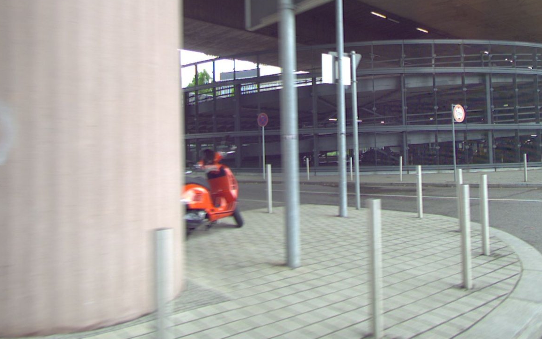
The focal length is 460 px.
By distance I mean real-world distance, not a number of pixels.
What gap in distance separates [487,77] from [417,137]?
443 centimetres

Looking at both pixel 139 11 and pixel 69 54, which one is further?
pixel 139 11

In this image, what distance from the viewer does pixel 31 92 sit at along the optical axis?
3160 mm

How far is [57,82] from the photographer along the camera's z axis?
3.20 meters

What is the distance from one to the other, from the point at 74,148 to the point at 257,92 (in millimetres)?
20485

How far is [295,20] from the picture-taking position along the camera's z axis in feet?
16.4

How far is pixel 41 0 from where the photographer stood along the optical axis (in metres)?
3.16

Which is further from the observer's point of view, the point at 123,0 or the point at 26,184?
the point at 123,0

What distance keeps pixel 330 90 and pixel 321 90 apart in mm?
401

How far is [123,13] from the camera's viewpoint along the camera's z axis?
342 cm

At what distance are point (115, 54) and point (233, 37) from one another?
96.6 ft

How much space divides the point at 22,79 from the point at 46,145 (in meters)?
0.48

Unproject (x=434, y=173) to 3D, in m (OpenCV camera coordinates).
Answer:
(6.85, 0.15, 19.73)

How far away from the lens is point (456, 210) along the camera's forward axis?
973 centimetres

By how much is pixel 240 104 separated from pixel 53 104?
2082cm

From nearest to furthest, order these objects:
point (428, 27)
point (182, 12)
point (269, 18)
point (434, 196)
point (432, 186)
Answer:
point (182, 12)
point (269, 18)
point (434, 196)
point (432, 186)
point (428, 27)

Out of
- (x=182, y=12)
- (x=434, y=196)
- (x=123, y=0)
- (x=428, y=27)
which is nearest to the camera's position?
(x=123, y=0)

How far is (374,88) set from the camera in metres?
21.4

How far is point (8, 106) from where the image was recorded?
10.4 feet

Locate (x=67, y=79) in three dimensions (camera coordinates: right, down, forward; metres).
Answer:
(-1.44, -0.62, 3.22)

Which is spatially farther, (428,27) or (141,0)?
(428,27)

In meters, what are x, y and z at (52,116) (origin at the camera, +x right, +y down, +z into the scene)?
(-1.54, -0.36, 3.22)

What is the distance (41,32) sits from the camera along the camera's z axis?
10.4 feet
